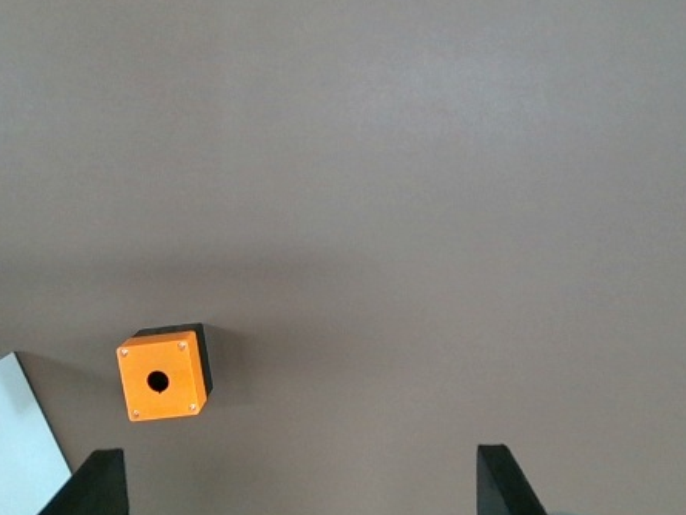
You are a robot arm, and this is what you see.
- How far is pixel [278, 148] from pixel [651, 497] in cm?
- 55.8 cm
- How far does pixel [614, 105] lie from the point of view of this shot in cm?
- 59.4 cm
- Give the depth of pixel [432, 138] relative to the camera. Report lengths in cm.
- 60.2 cm
- Checking: how far is pixel [278, 148] from my camera right now in cm?
- 60.7 cm
- In three-dimensional space, how far apart are pixel [312, 429] and pixel [218, 497] in cm?
- 13.4 cm
- Tell me the distance between pixel [432, 138] and pixel [614, 105]. Report lengths in cm.
- 18.6 cm
- Is pixel [312, 429] more than 100 cm from where the picture was taken?
- No
- How far into the scene is pixel [651, 497], counting from the camera in cm?
- 66.5 cm
